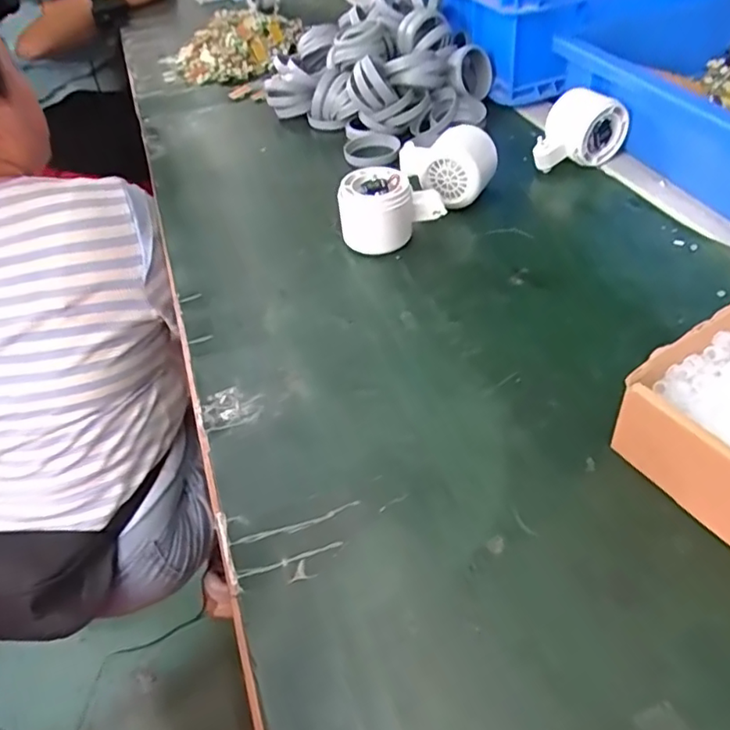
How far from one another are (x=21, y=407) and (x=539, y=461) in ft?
1.909

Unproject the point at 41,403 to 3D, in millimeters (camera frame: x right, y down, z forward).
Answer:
(-366, 44, 652)

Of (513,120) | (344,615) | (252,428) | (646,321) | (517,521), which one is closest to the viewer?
(344,615)

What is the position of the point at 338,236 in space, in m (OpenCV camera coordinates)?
(-0.023, -0.112, 0.502)

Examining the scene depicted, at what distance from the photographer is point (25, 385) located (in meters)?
0.639

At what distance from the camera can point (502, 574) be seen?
0.280 meters

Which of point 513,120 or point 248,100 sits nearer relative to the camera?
point 513,120

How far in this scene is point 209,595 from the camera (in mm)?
1016

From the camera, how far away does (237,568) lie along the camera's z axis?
0.939 feet

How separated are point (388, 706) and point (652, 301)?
32.1 cm

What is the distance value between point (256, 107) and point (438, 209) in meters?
0.377

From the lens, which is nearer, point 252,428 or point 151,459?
point 252,428

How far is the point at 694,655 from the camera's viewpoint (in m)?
0.249

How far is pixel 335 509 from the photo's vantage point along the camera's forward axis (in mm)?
311

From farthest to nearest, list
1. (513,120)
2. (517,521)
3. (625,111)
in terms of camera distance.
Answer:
(513,120)
(625,111)
(517,521)

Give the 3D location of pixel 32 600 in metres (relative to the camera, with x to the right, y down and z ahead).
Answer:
(-0.388, 0.275, 0.672)

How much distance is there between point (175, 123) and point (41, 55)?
22.03 inches

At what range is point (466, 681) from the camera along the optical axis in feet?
0.816

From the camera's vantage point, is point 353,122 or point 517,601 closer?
point 517,601

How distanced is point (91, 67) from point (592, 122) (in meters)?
1.085

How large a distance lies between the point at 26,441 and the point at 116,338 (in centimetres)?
15.4

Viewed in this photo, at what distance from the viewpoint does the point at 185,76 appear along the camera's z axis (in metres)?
0.818

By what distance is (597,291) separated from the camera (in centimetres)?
42.9
